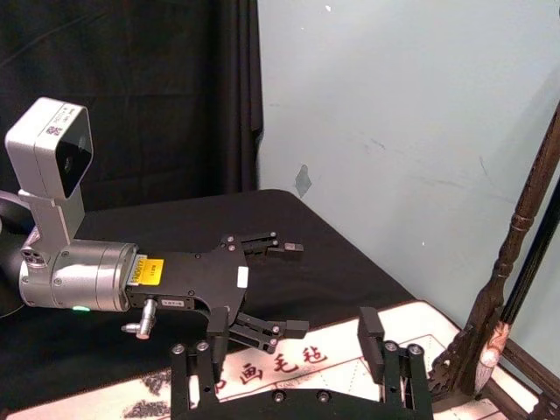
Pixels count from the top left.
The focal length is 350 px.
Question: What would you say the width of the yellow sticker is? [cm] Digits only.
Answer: 2.2

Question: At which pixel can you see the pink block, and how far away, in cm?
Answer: Not in frame

